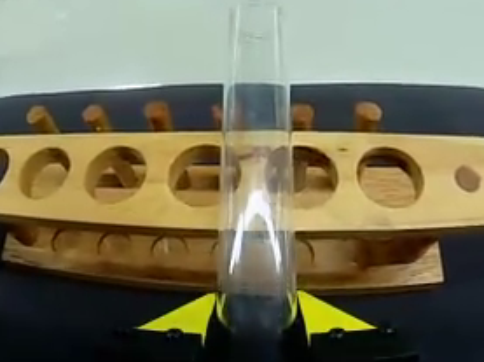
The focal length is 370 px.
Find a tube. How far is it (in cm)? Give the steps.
Location: (257, 301)
Opposite edges: (219, 296), (296, 296)
Apparent span = 296 - 219 = 77 px
Real span ≈ 2.0 cm
Depth = focal length · real span / apparent span = 370 · 2.0 / 77 = 9.6 cm
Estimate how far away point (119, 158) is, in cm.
12.1
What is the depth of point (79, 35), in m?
1.56
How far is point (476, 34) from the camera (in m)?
1.61
